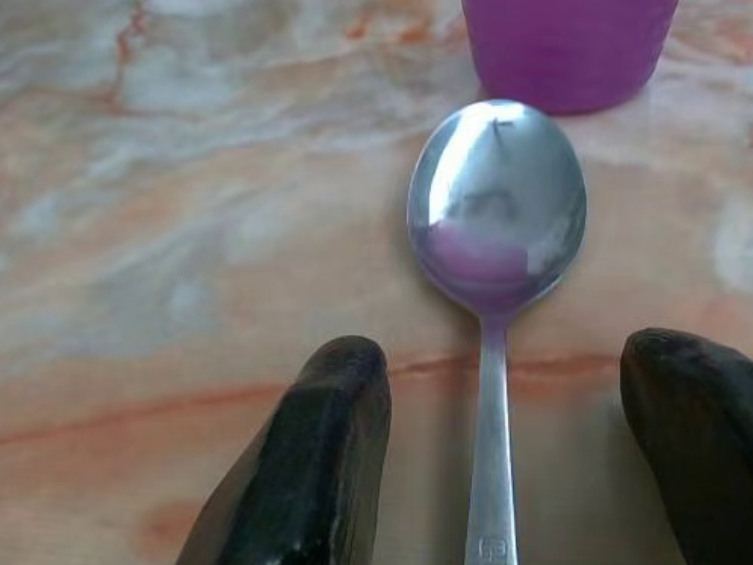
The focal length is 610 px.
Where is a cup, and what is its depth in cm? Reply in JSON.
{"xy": [566, 29], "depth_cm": 14.4}
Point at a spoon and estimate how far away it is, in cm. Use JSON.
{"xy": [498, 195], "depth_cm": 12.4}
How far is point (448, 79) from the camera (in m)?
0.187
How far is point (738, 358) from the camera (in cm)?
8.4
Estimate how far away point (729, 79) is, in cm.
17.1
